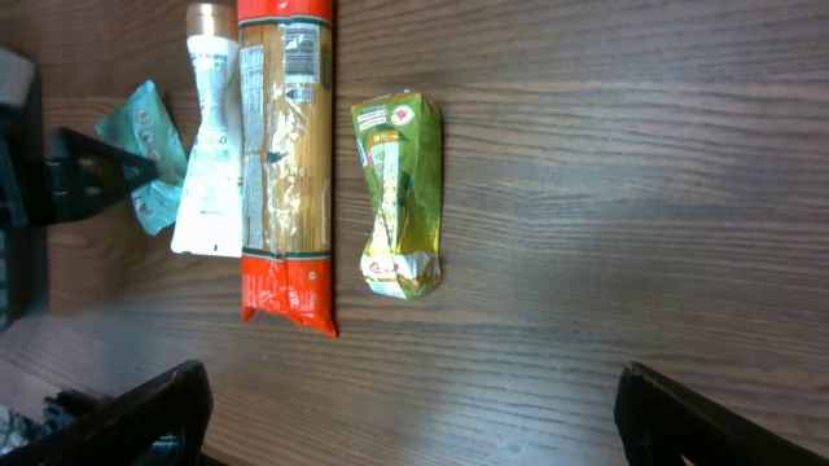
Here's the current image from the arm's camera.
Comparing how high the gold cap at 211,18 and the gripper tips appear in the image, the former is higher.
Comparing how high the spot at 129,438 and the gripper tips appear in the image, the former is lower.
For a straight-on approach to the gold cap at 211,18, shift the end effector 6.4in to the left and 3.5in up.
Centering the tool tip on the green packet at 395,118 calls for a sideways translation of 0.4in to the left.
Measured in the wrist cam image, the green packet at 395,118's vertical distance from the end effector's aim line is 0.9in up.
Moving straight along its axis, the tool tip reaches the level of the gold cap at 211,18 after 12.1in.
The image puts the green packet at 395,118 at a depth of 10.9in.
